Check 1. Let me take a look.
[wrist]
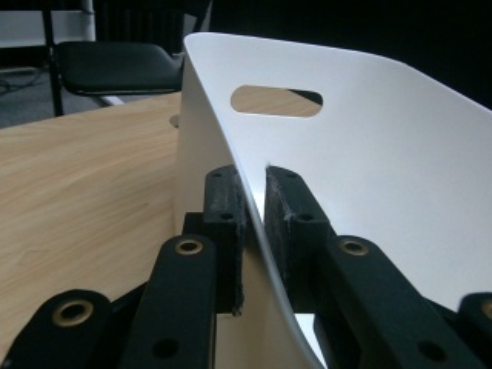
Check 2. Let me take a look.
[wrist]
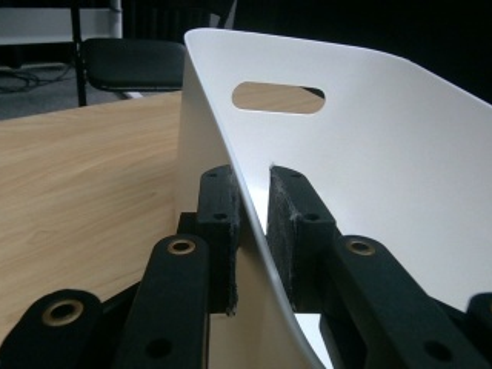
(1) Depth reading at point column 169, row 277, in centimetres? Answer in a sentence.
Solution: Looking through the camera, point column 169, row 277 is about 6.3 centimetres away.
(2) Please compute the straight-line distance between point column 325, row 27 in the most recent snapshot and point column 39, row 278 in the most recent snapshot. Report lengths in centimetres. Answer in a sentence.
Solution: As the crow flies, point column 325, row 27 in the most recent snapshot to point column 39, row 278 in the most recent snapshot is 105.6 centimetres.
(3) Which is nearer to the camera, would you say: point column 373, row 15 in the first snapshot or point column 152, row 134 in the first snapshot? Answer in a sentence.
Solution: Comparing point column 373, row 15 in the first snapshot with point column 152, row 134 in the first snapshot, the nearer to the camera is point column 152, row 134 in the first snapshot.
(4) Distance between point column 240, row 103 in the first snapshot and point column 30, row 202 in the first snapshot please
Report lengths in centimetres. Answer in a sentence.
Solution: The distance of point column 240, row 103 in the first snapshot from point column 30, row 202 in the first snapshot is about 34.5 centimetres.
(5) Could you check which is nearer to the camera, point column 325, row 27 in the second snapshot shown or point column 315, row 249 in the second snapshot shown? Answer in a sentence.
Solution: Comparing how far point column 325, row 27 in the second snapshot shown and point column 315, row 249 in the second snapshot shown are from the camera, the nearer is point column 315, row 249 in the second snapshot shown.
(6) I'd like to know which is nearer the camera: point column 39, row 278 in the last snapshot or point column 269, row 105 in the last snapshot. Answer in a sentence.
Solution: The nearer to the camera, of point column 39, row 278 in the last snapshot and point column 269, row 105 in the last snapshot, is point column 39, row 278 in the last snapshot.
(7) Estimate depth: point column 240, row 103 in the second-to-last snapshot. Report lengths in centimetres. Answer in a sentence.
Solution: The camera is separated from point column 240, row 103 in the second-to-last snapshot by 53.1 centimetres.
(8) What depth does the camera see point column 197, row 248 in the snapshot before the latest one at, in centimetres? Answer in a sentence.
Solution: The distance from the camera to point column 197, row 248 in the snapshot before the latest one is 7.2 centimetres.
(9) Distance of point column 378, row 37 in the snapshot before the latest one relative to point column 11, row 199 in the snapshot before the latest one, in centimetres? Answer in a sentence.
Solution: The 3D distance between point column 11, row 199 in the snapshot before the latest one and point column 378, row 37 in the snapshot before the latest one comes to 82.5 centimetres.
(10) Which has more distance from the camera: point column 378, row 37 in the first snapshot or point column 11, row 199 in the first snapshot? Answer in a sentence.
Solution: In terms of distance to the camera, between point column 11, row 199 in the first snapshot and point column 378, row 37 in the first snapshot the larger belongs to point column 378, row 37 in the first snapshot.
